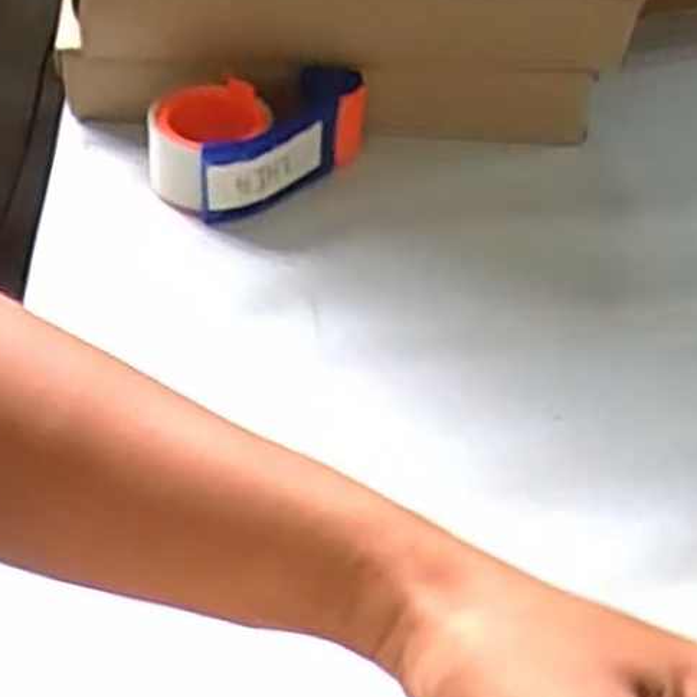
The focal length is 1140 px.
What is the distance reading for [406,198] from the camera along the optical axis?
2.567 ft

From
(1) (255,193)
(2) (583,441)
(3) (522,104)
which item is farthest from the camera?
(3) (522,104)

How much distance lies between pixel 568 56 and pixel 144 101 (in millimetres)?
303

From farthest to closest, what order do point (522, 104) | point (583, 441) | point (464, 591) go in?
point (522, 104) → point (583, 441) → point (464, 591)

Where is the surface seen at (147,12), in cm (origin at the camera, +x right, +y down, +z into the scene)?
(-13.2, -22.2, 73.6)

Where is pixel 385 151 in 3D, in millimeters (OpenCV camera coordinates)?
(26, -143, 833)

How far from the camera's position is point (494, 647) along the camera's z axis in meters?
0.27

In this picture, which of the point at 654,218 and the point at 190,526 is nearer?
the point at 190,526

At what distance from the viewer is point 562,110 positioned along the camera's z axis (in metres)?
0.85

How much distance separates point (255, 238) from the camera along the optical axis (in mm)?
749

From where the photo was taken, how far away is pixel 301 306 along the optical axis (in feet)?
2.33

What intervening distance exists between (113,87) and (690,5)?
1.683ft

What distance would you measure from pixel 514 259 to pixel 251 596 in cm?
47.9

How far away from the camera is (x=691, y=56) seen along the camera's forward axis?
3.239 feet

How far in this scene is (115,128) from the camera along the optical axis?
810 millimetres

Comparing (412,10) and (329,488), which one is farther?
(412,10)

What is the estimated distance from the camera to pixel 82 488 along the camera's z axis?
311 millimetres

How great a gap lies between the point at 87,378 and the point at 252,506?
0.06 m

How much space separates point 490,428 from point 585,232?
0.593 feet

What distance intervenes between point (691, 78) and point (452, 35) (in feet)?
0.86

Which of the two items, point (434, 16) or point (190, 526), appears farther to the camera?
point (434, 16)

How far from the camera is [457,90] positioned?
0.82 meters

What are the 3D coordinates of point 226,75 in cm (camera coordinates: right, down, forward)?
(-8.3, -18.6, 76.8)
